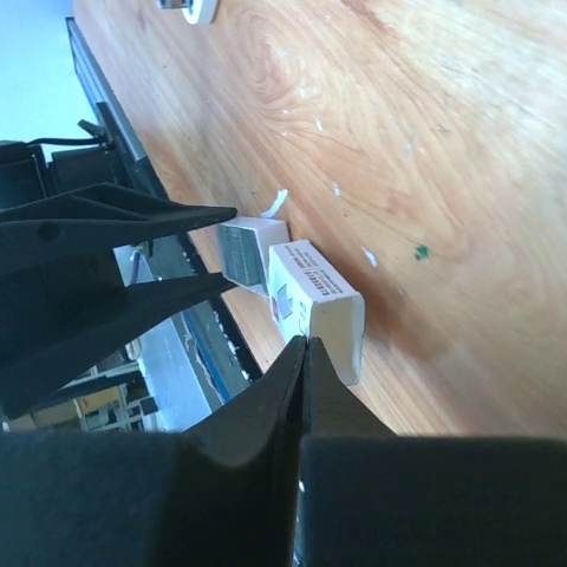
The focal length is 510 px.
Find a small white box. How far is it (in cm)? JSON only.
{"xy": [315, 304], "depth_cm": 14.6}
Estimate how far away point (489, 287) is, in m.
0.116
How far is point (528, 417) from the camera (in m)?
0.115
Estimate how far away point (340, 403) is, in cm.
9.3
